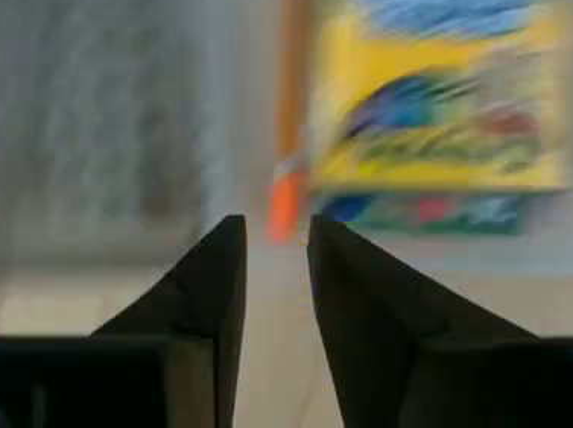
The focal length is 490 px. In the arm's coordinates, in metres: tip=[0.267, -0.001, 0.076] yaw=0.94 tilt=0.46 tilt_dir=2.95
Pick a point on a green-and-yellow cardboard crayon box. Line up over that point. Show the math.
Green-and-yellow cardboard crayon box: at (450, 49)
Going straight down, the gripper lands at: (301, 220)
Gap right in the picture ≈ 0.057 m
Gap up in the picture ≈ 0.064 m
Picture right, in the arm's axes = (cos(yaw), sin(yaw)) = (cos(0.94), sin(0.94)) = (0.590, 0.808)
Picture up, in the arm's axes = (-sin(yaw), cos(yaw)) = (-0.808, 0.590)
Move = gap right × picture right + gap up × picture up = 0.057 × (0.590, 0.808) + 0.064 × (-0.808, 0.590) = (-0.018, 0.084) m
Target = tip + move = (0.267, -0.001) + (-0.018, 0.084) = (0.249, 0.083) m
Length of the move = √((-0.018)² + 0.084²) = 0.086 m
Lined up already (within 0.02 m)? 0.086 ≥ 0.02, so no
